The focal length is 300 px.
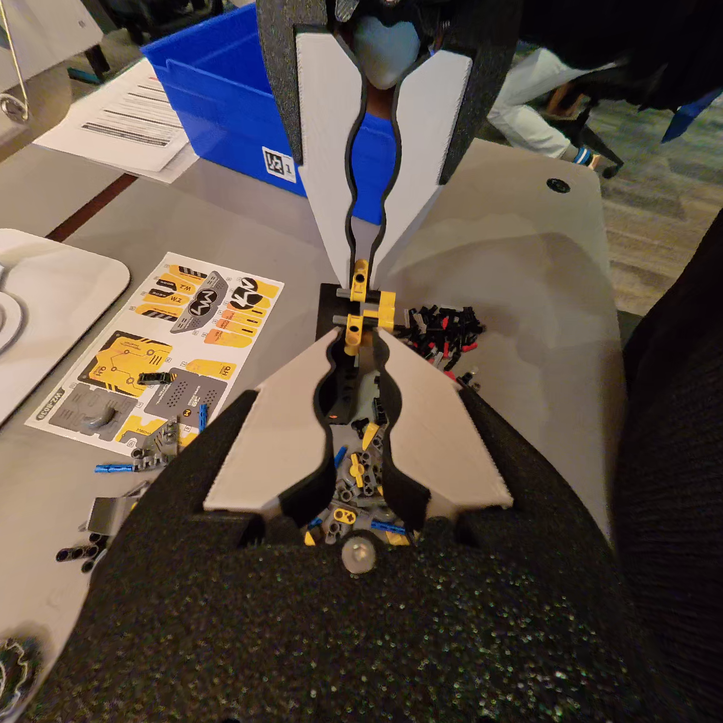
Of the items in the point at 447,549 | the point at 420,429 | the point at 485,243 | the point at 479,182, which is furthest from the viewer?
the point at 479,182

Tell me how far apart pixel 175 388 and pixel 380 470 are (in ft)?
0.59

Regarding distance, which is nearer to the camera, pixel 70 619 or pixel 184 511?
pixel 184 511

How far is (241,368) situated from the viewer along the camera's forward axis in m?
0.26

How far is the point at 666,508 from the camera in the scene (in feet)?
0.57

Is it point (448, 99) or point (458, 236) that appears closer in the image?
point (448, 99)

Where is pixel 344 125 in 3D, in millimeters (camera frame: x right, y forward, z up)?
(-7, 123, 96)

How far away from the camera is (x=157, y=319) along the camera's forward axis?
27.9cm

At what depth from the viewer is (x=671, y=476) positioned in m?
0.18

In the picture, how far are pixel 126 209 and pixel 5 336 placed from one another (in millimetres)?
179

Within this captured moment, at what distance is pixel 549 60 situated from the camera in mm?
1235

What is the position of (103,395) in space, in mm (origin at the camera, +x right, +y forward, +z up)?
(-205, 242, -27)

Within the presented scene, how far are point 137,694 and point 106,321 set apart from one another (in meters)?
0.32

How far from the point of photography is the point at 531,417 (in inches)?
10.50

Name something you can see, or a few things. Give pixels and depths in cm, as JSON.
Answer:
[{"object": "blue plastic bin", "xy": [219, 90], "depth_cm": 30.4}, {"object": "printed white paper sheet", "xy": [125, 121], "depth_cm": 41.9}]

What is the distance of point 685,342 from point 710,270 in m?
0.05

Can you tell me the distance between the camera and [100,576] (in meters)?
0.05

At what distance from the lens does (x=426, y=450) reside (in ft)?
0.25
